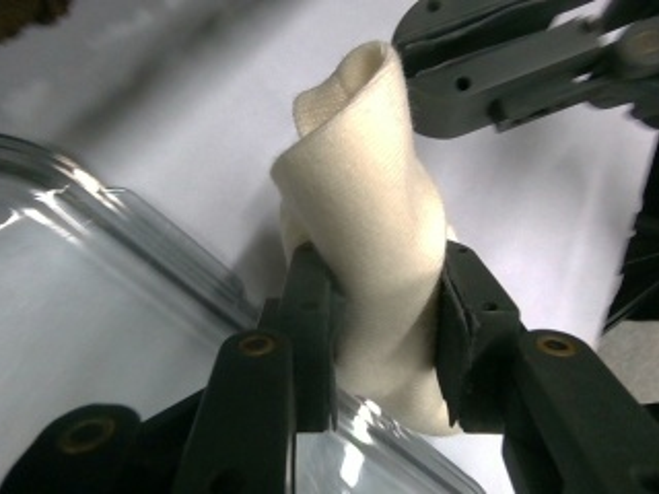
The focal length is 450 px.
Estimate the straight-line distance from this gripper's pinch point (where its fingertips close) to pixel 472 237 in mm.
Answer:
74

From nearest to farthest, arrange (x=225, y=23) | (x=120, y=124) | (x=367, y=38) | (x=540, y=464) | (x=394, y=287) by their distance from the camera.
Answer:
(x=540, y=464) → (x=394, y=287) → (x=120, y=124) → (x=225, y=23) → (x=367, y=38)

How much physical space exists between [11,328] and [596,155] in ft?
0.845

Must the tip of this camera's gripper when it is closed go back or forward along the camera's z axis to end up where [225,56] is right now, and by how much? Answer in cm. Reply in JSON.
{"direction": "forward", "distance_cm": 2.1}

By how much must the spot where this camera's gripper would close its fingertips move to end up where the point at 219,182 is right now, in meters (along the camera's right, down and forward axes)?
(-0.042, -0.026, 0.012)

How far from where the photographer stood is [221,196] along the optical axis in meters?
0.125

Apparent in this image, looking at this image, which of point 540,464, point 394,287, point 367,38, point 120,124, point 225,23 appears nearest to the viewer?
point 540,464

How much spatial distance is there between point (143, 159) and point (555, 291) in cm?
17.0

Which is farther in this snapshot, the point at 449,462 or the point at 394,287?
the point at 449,462

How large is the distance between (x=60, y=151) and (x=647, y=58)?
5.14 inches

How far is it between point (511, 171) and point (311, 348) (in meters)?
0.153

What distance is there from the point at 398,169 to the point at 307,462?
8.7 centimetres

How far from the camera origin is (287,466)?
0.161 ft

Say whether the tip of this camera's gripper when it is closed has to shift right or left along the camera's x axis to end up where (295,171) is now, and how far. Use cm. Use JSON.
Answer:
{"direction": "left", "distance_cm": 1.7}

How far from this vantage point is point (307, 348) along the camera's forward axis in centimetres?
7.3

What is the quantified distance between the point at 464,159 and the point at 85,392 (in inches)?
5.90

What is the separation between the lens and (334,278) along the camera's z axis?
0.288 ft

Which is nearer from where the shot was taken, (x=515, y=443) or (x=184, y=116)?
(x=515, y=443)

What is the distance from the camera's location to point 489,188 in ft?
0.599

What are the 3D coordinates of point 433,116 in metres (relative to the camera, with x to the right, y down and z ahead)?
(0.023, -0.029, 0.099)

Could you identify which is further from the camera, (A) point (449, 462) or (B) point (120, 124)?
(A) point (449, 462)

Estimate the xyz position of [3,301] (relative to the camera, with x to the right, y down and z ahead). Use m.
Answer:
(-0.069, 0.012, 0.095)

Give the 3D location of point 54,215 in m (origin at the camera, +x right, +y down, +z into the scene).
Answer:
(-0.063, -0.007, 0.102)

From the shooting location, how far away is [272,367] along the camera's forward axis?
64mm

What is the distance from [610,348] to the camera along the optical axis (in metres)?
1.184

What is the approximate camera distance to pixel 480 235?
174mm

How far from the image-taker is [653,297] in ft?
3.489
